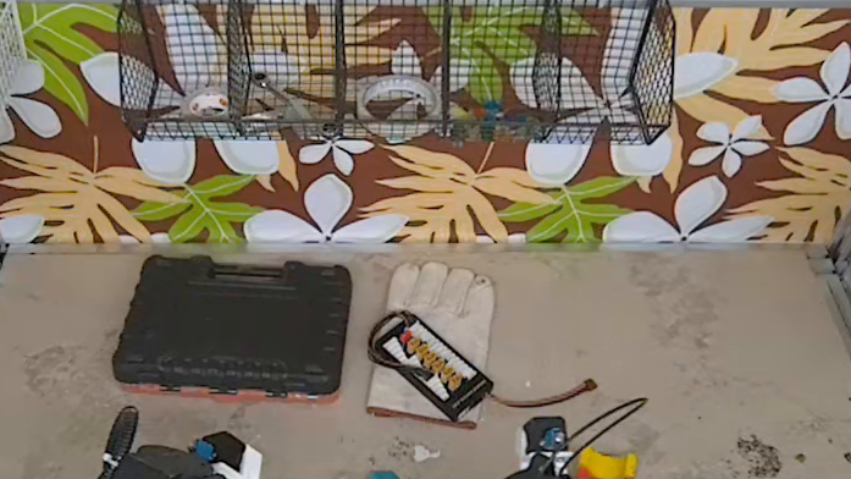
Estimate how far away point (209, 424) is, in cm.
105.4
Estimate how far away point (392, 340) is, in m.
1.087
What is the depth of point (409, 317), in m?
1.104
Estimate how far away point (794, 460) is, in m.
1.027
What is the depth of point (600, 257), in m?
1.239
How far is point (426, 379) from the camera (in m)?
1.055
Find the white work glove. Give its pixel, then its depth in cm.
(456, 304), 115.1 cm
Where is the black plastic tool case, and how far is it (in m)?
(189, 325), 1.094 m
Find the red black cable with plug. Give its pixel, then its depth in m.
(590, 384), 1.083 m
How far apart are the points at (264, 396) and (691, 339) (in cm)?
54.3
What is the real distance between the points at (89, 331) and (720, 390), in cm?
79.1
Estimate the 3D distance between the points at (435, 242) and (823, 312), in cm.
52.1
